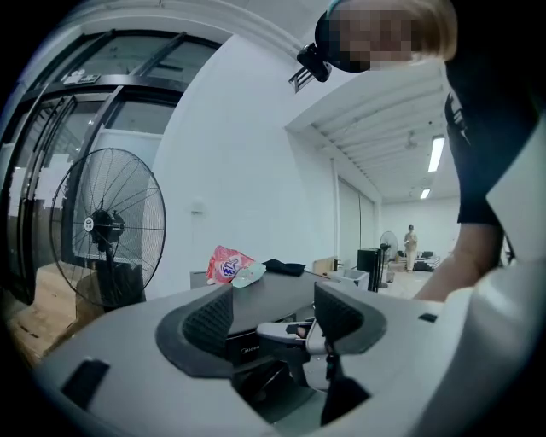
i need the depth for the machine at (257, 299)
Around 1.3 feet.

Check: pixel (339, 153) nearer than 16 feet to camera? (yes/no)
Yes.

